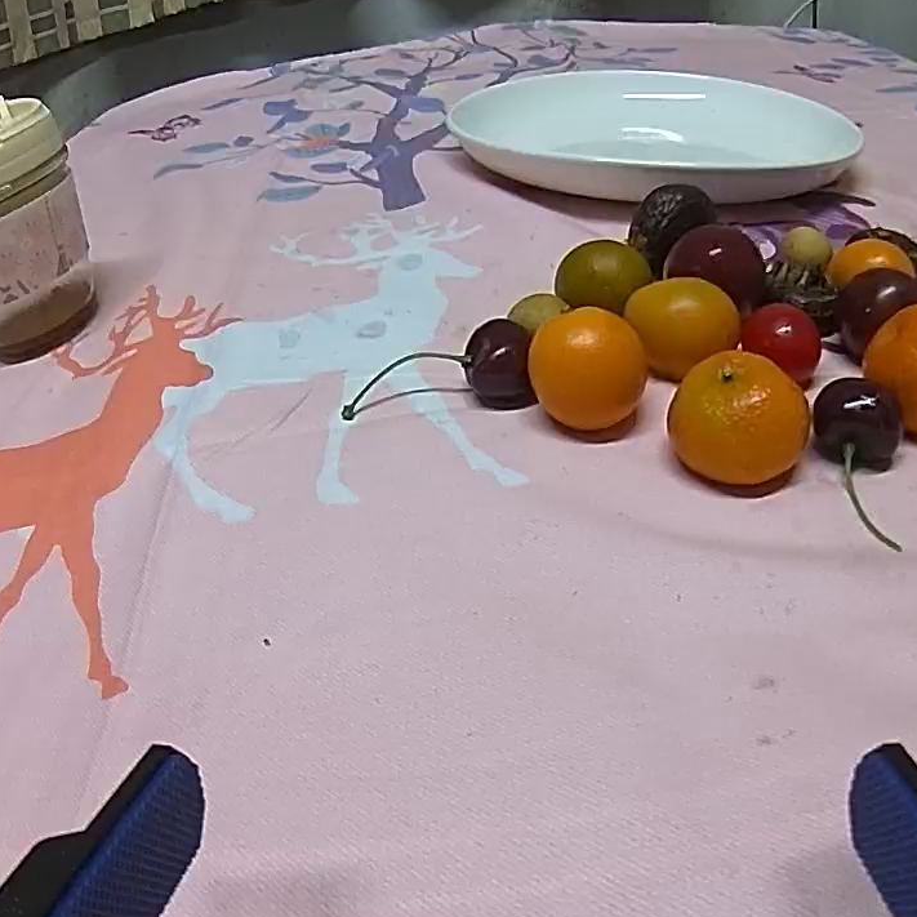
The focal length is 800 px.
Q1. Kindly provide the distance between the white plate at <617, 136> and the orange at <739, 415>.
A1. 353 millimeters

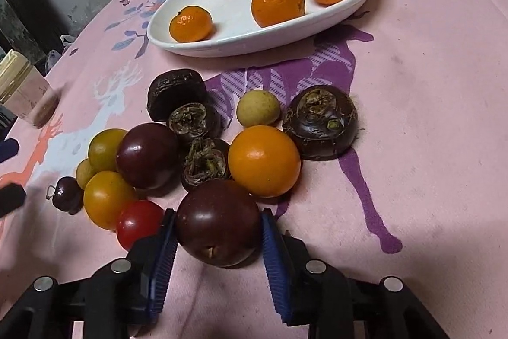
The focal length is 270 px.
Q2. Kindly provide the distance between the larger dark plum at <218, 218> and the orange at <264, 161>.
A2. 33 millimeters

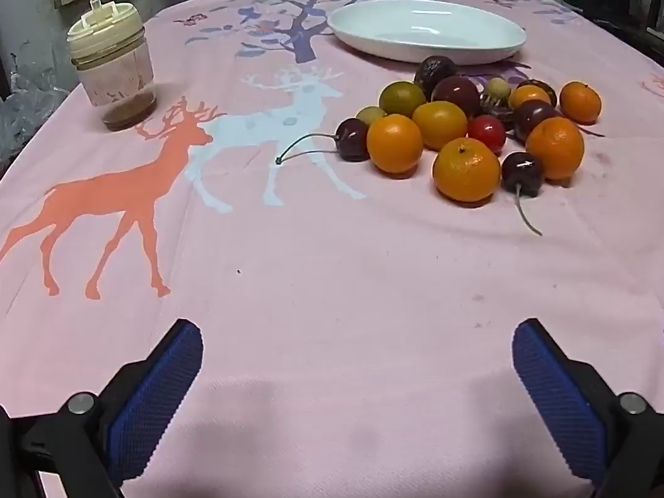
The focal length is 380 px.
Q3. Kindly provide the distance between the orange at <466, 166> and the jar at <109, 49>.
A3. 326 millimeters

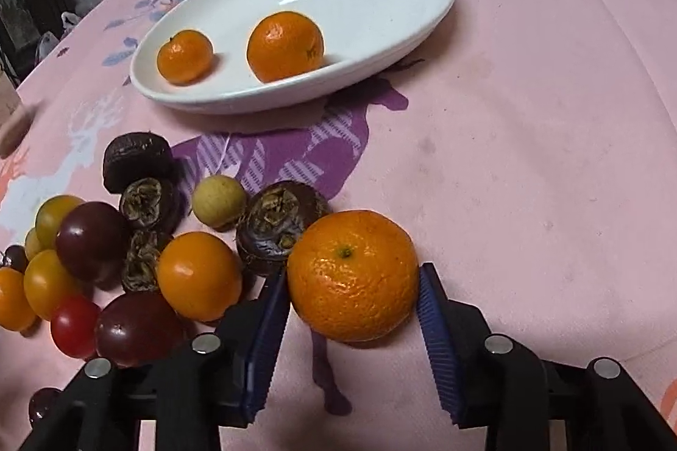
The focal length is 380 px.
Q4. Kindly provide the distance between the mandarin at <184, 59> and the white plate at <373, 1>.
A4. 155 millimeters

